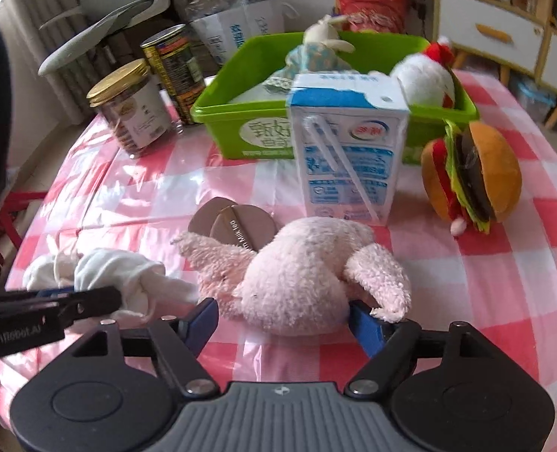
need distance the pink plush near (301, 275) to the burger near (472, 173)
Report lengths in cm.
13.0 cm
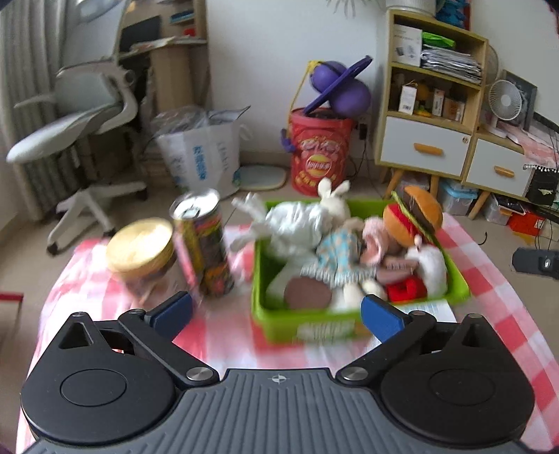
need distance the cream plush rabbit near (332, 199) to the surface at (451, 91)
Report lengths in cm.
99.7 cm
